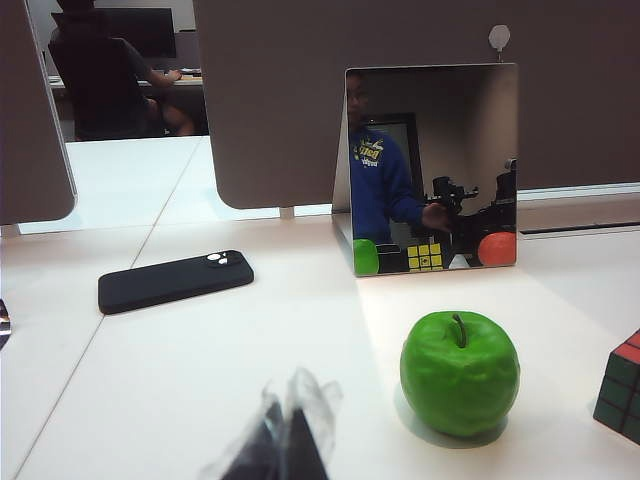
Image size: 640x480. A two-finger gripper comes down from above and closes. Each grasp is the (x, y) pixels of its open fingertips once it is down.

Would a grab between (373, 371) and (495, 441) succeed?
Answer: No

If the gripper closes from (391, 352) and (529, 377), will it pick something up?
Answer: Yes

